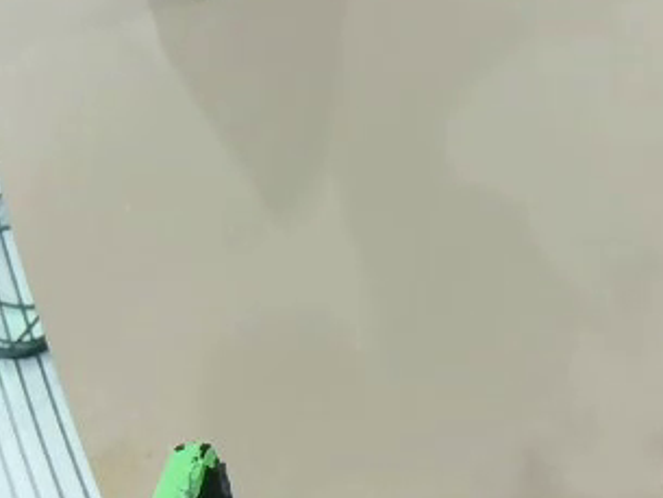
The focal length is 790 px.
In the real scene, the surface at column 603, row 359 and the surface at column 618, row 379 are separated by 0.013 m, point to point.
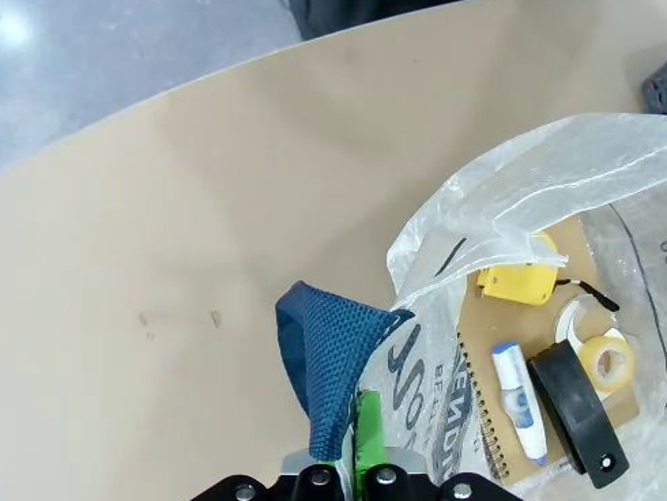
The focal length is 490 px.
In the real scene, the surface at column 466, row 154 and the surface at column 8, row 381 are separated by 0.438 m, point to point.
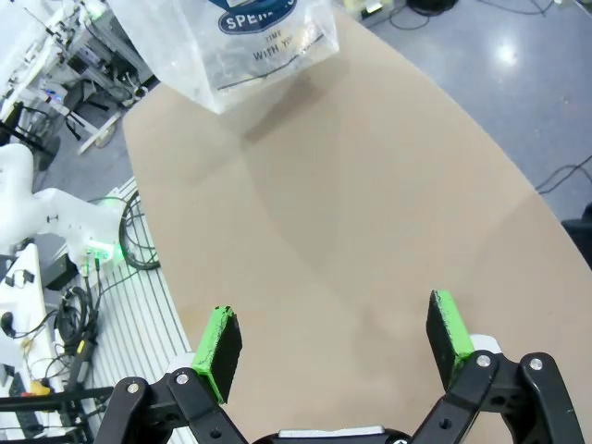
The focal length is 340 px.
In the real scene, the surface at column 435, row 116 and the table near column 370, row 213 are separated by 0.174 m, point to point.
